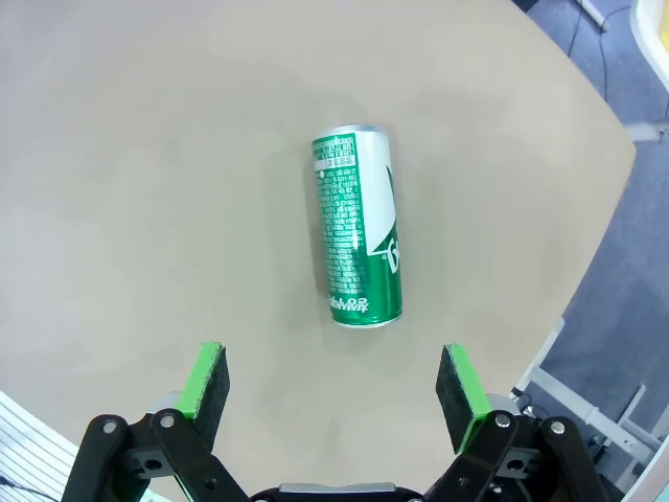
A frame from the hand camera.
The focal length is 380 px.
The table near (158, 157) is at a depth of 25.4cm.
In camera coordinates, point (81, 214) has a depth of 25.0cm.
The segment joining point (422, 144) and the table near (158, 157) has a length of 20.5cm.
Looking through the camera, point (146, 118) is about 24.8cm away.
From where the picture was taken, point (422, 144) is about 28.5cm away.
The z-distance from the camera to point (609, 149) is 31.6cm.
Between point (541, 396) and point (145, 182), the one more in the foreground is point (145, 182).
